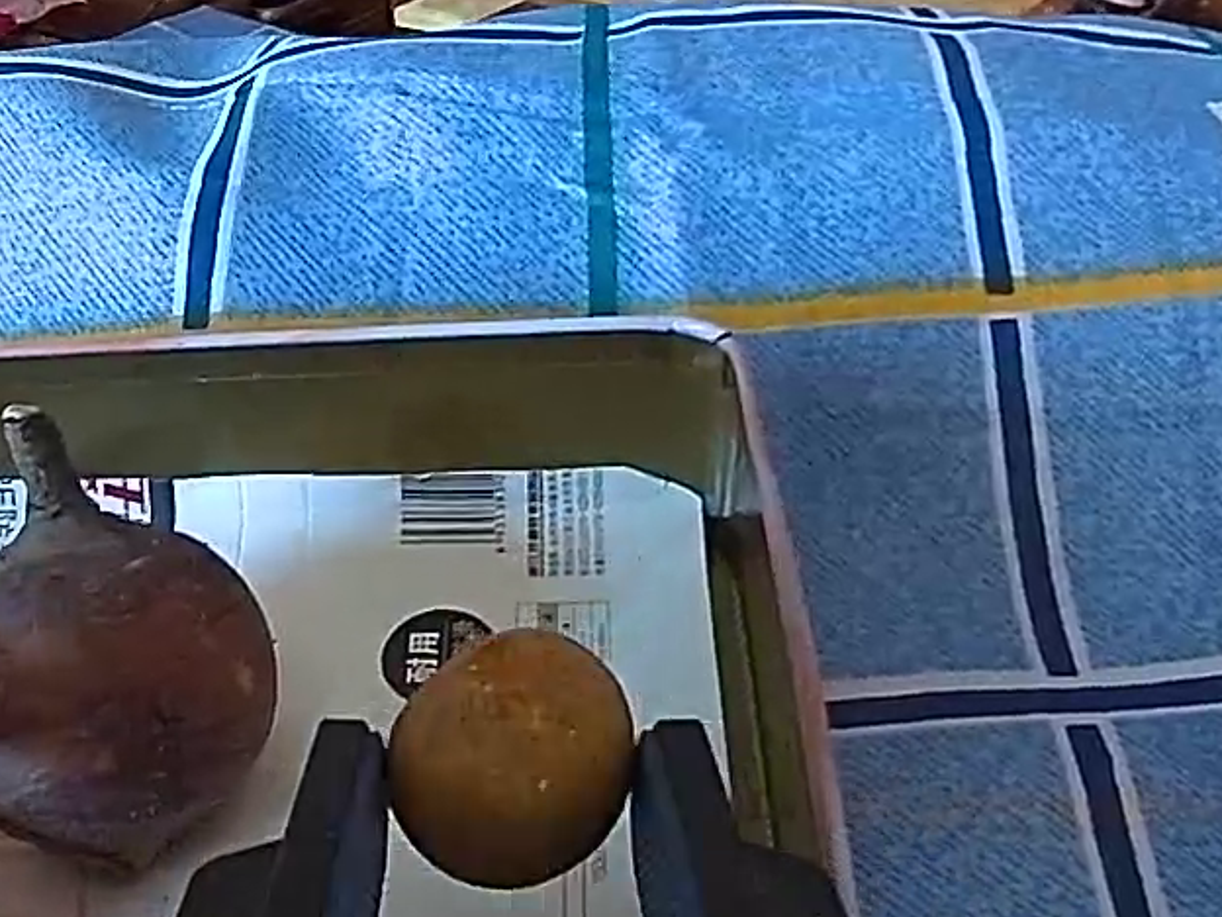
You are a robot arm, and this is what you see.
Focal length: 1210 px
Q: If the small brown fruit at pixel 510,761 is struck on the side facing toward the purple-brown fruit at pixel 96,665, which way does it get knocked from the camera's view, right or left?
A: Right.
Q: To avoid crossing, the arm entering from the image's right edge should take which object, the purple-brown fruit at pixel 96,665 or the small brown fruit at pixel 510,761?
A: The small brown fruit.
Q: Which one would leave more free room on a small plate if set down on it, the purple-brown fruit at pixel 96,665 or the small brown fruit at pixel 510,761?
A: The small brown fruit.
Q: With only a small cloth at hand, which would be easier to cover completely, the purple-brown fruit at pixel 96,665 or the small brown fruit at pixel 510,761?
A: The small brown fruit.
